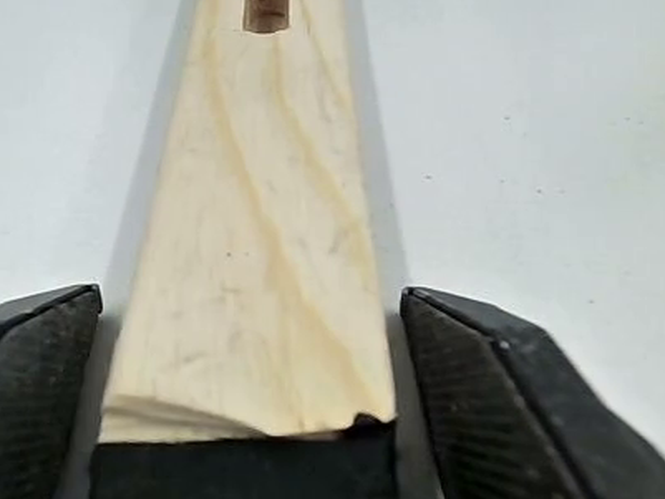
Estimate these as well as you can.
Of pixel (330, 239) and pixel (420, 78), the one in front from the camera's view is pixel (330, 239).
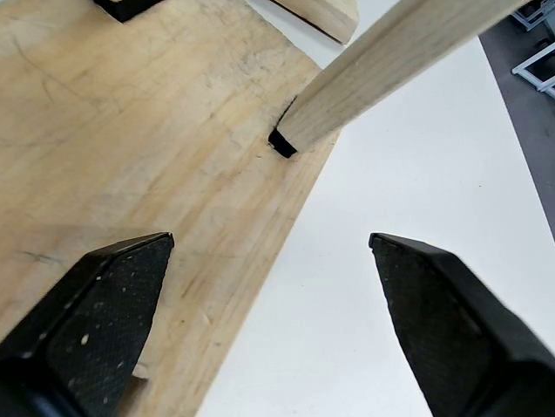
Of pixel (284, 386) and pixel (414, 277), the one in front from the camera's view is pixel (414, 277).
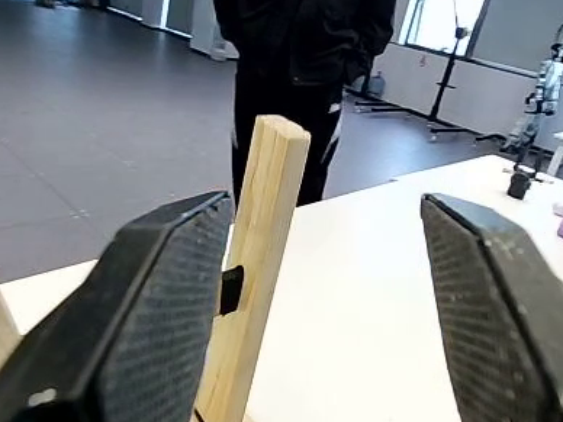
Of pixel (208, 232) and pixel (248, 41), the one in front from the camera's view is pixel (208, 232).
